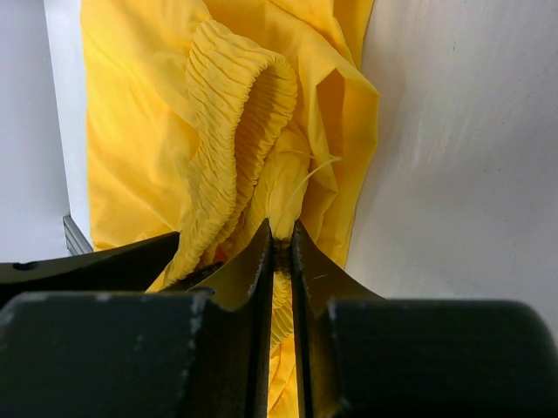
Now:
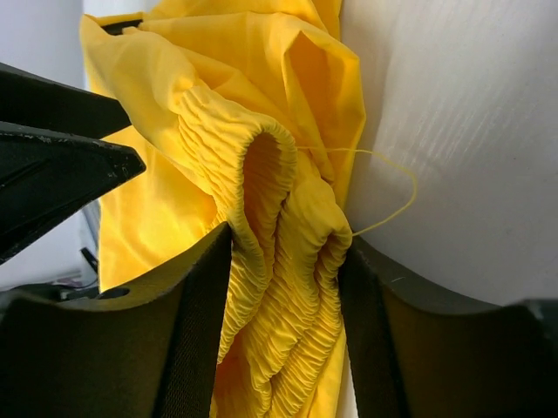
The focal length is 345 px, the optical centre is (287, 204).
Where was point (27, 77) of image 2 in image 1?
moved
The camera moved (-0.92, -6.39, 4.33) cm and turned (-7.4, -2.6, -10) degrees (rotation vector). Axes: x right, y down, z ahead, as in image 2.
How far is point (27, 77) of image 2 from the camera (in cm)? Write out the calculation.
Same point in image 1: it moved, so can't triangulate
Depth by eye ~ 17.4 cm
